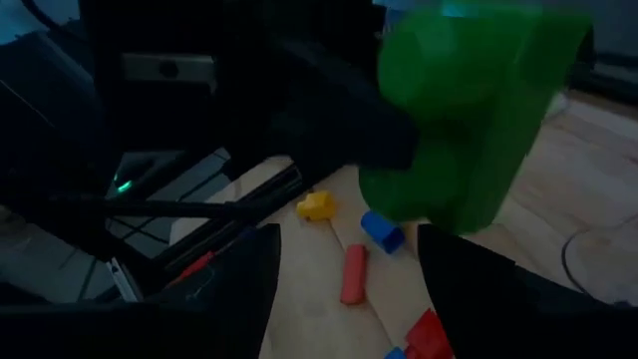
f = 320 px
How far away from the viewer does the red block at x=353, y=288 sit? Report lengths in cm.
roughly 38.4 centimeters
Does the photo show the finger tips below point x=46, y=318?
no
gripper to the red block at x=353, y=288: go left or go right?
right
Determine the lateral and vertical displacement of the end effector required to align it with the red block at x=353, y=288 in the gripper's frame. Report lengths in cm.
2.7 centimeters to the right / 19.9 centimeters down
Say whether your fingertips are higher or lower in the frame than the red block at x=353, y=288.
higher
